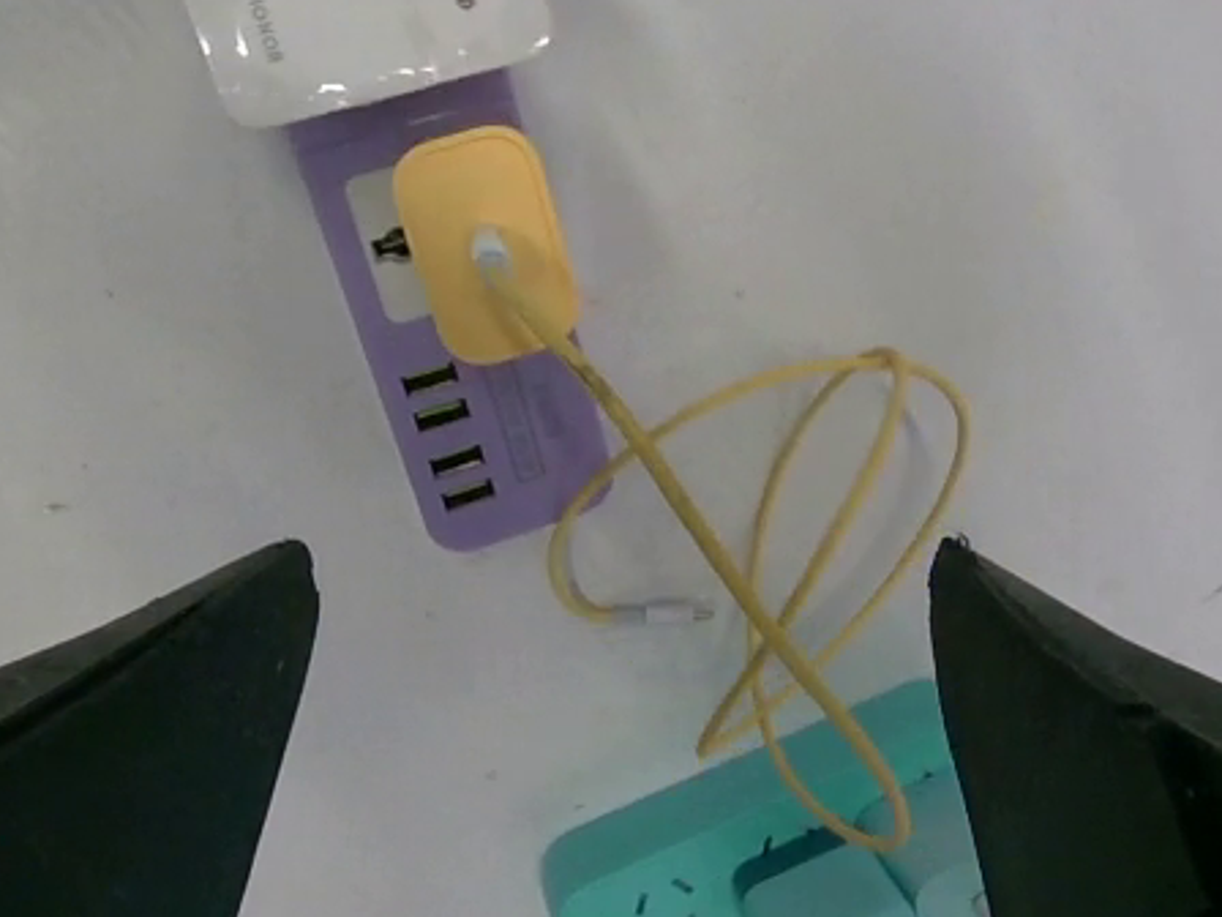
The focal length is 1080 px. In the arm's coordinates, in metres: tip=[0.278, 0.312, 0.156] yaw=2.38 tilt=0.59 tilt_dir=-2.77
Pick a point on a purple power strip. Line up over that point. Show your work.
Purple power strip: pixel (508, 443)
Going straight down, the gripper lands at: (507, 360)
Offset right in the picture ≈ 0.000 m
Offset up in the picture ≈ -0.021 m
Picture right, in the arm's axes = (cos(yaw), sin(yaw)) = (cos(2.38), sin(2.38)) = (-0.724, 0.690)
Picture up, in the arm's axes = (-sin(yaw), cos(yaw)) = (-0.690, -0.724)
Move = offset right × picture right + offset up × picture up = 0.000 × (-0.724, 0.690) + (-0.021) × (-0.690, -0.724) = (0.014, 0.015) m
Target = tip + move = (0.278, 0.312) + (0.014, 0.015) = (0.292, 0.327) m
Length of the move = √(0.014² + 0.015²) = 0.021 m
Already lined up (within 0.02 m)? 0.021 ≥ 0.02, so no
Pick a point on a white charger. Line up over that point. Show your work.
White charger: pixel (369, 4)
Going straight down, the gripper lands at: (507, 360)
Offset right in the picture ≈ -0.026 m
Offset up in the picture ≈ 0.075 m
Picture right, in the arm's axes = (cos(yaw), sin(yaw)) = (cos(2.38), sin(2.38)) = (-0.724, 0.690)
Picture up, in the arm's axes = (-sin(yaw), cos(yaw)) = (-0.690, -0.724)
Move = offset right × picture right + offset up × picture up = -0.026 × (-0.724, 0.690) + 0.075 × (-0.690, -0.724) = (-0.033, -0.072) m
Target = tip + move = (0.278, 0.312) + (-0.033, -0.072) = (0.245, 0.240) m
Length of the move = √((-0.033)² + (-0.072)²) = 0.079 m
Already lined up (within 0.02 m)? 0.079 ≥ 0.02, so no
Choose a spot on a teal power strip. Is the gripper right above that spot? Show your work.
Teal power strip: pixel (647, 880)
Going straight down, the gripper lands at: (507, 360)
Offset right in the picture ≈ 0.036 m
Offset up in the picture ≈ -0.168 m
Picture right, in the arm's axes = (cos(yaw), sin(yaw)) = (cos(2.38), sin(2.38)) = (-0.724, 0.690)
Picture up, in the arm's axes = (-sin(yaw), cos(yaw)) = (-0.690, -0.724)
Move = offset right × picture right + offset up × picture up = 0.036 × (-0.724, 0.690) + (-0.168) × (-0.690, -0.724) = (0.090, 0.146) m
Target = tip + move = (0.278, 0.312) + (0.090, 0.146) = (0.368, 0.458) m
Length of the move = √(0.090² + 0.146²) = 0.172 m
Lined up (within 0.02 m)? 0.172 ≥ 0.02, so no
